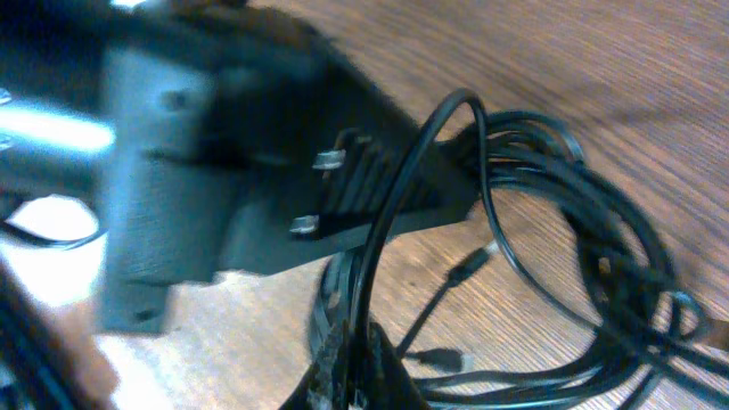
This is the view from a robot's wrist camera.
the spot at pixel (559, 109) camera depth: 19 cm
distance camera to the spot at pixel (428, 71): 21 cm
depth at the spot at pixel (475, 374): 19 cm
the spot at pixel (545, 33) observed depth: 19 cm
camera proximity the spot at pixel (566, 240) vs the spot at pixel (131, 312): the spot at pixel (131, 312)
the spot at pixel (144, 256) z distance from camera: 6 cm
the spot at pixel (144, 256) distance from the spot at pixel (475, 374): 18 cm
